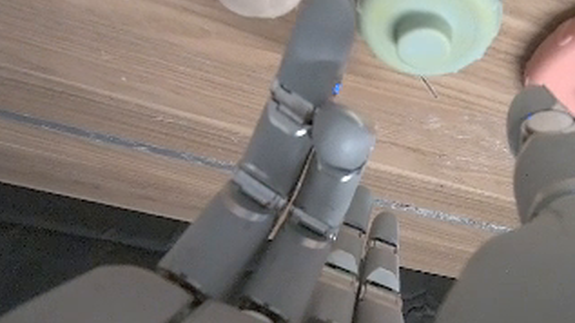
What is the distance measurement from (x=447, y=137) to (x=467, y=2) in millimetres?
130

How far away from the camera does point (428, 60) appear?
185 millimetres

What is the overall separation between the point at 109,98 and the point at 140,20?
4.34 inches

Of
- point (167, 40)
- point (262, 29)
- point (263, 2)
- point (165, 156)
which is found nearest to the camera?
point (263, 2)

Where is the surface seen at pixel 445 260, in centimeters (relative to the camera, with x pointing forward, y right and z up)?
(55.5, 23.4, -13.4)

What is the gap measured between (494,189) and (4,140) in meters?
0.493

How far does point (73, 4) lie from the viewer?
0.865 ft

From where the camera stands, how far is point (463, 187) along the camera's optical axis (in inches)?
13.57

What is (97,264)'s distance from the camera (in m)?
0.623

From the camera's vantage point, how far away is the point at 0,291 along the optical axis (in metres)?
0.610

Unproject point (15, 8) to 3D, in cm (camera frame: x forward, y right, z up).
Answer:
(28.1, -15.1, 7.7)

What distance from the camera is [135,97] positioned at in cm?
34.0

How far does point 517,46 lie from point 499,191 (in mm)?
173

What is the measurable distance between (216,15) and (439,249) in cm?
40.7

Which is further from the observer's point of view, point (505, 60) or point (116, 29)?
point (116, 29)

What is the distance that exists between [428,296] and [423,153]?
1.330 ft

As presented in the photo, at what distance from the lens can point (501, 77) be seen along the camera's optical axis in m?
0.218

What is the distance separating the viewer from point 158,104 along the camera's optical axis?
1.123ft

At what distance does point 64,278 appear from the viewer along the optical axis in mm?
616

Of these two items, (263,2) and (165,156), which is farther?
(165,156)

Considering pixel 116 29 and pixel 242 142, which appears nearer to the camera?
pixel 116 29

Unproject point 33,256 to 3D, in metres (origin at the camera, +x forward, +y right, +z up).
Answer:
(0.627, -0.346, -0.130)

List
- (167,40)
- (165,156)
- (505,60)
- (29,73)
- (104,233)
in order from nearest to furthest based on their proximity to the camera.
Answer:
(505,60) < (167,40) < (29,73) < (165,156) < (104,233)
